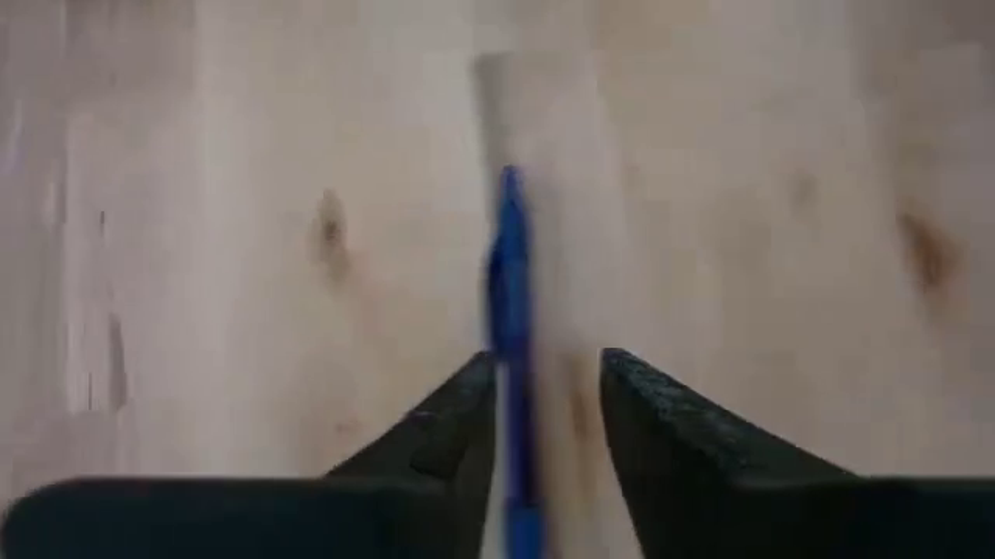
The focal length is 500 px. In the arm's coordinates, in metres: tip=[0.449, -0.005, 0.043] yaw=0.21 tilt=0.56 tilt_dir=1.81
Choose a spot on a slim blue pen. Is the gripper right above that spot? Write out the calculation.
Slim blue pen: at (509, 280)
Where the gripper would land: (536, 371)
Error right in the picture ≈ -0.008 m
Error up in the picture ≈ 0.027 m
Picture right, in the arm's axes = (cos(yaw), sin(yaw)) = (cos(0.21), sin(0.21)) = (0.978, 0.208)
Picture up, in the arm's axes = (-sin(yaw), cos(yaw)) = (-0.208, 0.978)
Move = error right × picture right + error up × picture up = -0.008 × (0.978, 0.208) + 0.027 × (-0.208, 0.978) = (-0.013, 0.025) m
Goal = tip + move = (0.449, -0.005) + (-0.013, 0.025) = (0.436, 0.020) m
Distance to move = √((-0.013)² + 0.025²) = 0.028 m
Lined up (within 0.02 m)? 0.028 ≥ 0.02, so no
